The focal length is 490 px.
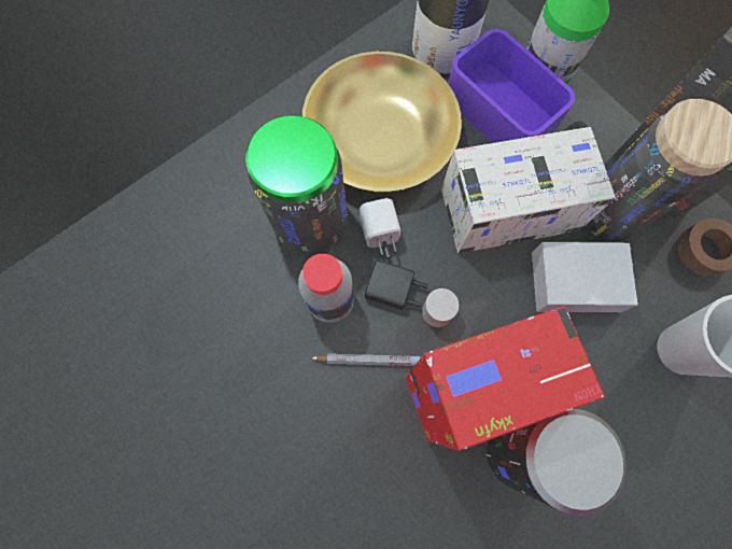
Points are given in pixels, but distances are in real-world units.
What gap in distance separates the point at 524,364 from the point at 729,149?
0.735 ft

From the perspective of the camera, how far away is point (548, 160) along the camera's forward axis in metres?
0.421

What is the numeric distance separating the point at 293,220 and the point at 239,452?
8.10 inches

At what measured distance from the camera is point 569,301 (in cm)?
43.1

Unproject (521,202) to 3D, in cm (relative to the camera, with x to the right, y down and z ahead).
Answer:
(13.0, -6.0, 41.0)

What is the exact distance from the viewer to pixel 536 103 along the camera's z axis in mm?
523

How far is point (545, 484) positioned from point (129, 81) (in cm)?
147.1

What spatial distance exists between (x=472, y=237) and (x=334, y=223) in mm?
123

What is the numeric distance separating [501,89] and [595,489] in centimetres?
40.2

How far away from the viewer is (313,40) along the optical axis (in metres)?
1.423

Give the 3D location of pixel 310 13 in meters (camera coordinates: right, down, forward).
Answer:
(-0.158, -0.749, 1.450)

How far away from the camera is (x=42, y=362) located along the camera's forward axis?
1.476 ft

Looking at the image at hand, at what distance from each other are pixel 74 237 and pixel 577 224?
47.9 cm

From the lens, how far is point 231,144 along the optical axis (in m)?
0.512

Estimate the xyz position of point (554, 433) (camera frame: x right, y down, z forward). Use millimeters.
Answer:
(123, 104, 313)

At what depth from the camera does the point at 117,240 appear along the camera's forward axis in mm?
483

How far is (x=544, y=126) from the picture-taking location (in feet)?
1.524

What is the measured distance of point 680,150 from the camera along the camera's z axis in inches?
13.50
